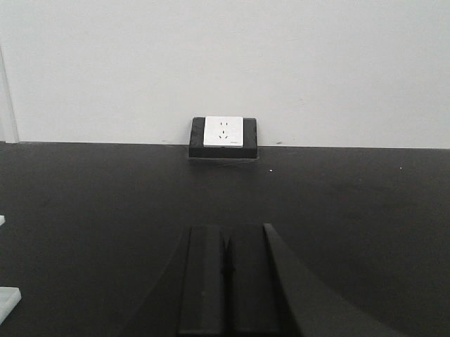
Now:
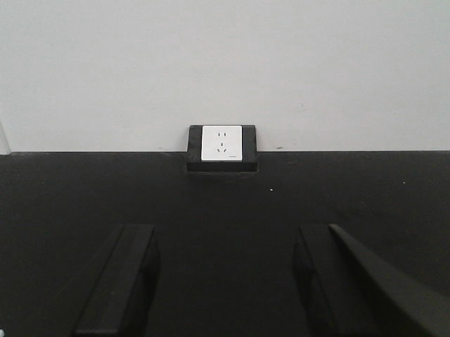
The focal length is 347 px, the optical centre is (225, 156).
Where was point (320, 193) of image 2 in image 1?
[318, 173]
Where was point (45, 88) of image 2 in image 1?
[59, 78]
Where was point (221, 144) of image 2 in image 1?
[223, 131]
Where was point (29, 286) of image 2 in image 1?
[28, 229]
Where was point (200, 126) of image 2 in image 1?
[203, 117]
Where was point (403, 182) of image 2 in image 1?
[400, 168]
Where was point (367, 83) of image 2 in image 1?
[361, 79]
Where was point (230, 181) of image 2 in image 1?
[230, 164]
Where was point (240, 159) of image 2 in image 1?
[240, 144]
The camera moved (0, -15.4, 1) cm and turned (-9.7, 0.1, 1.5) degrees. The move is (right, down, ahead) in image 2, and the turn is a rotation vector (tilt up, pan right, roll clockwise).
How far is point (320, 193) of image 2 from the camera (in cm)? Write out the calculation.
Same point in image 1: (318, 173)
Lens distortion: small
Corrected for the turn = (318, 173) rotated by (9.7, -0.1, -1.5) degrees = (318, 112)
Shift in y = 112 - 193 = -81 px
Pixels from centre = 112 - 156 = -44 px
Depth = (focal length * move down - pixels from centre * move ahead) / shift = (347 * (-15.4) - (-44) * 1) / (-81) = (-5343.8 - (-44)) / (-81) = -5299.8 / (-81) = 65.4 cm
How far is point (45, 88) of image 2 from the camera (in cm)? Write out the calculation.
Same point in image 1: (59, 78)
Lens distortion: small
Corrected for the turn = (59, 78) rotated by (9.7, -0.1, -1.5) degrees = (46, 18)
Shift in y = 18 - 88 = -70 px
Pixels from centre = 18 - 156 = -138 px
Depth = (focal length * move down - pixels from centre * move ahead) / shift = (347 * (-15.4) - (-138) * 1) / (-70) = (-5343.8 - (-138)) / (-70) = -5205.8 / (-70) = 74.4 cm
